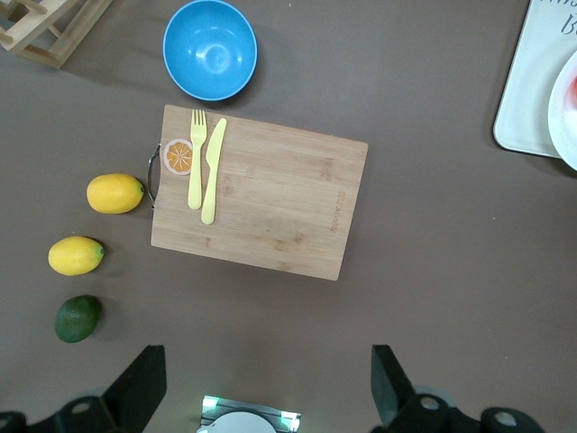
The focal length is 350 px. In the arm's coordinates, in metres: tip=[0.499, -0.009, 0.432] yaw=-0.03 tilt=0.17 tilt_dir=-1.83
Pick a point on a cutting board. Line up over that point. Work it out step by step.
Cutting board: at (289, 180)
Spot straight below the gripper: (294, 192)
Gap right in the picture ≈ -0.008 m
Gap up in the picture ≈ 0.020 m
Picture right, in the arm's axes = (cos(yaw), sin(yaw)) = (cos(-0.03), sin(-0.03)) = (1.000, -0.030)
Picture up, in the arm's axes = (-sin(yaw), cos(yaw)) = (0.030, 1.000)
Move = gap right × picture right + gap up × picture up = -0.008 × (1.000, -0.030) + 0.020 × (0.030, 1.000) = (-0.007, 0.020) m
Target = tip + move = (0.499, -0.009) + (-0.007, 0.020) = (0.492, 0.011) m
Length of the move = √((-0.007)² + 0.020²) = 0.021 m
Already lined up (within 0.02 m)? 0.021 ≥ 0.02, so no
